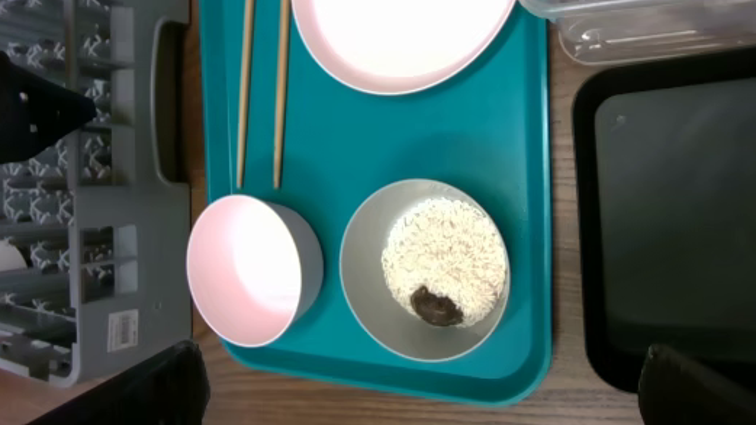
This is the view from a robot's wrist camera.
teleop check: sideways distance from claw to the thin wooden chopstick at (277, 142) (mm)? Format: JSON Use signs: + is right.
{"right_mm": -124}
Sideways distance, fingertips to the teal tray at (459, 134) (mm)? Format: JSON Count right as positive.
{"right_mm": 26}
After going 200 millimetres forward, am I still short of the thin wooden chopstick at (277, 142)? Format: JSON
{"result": true}
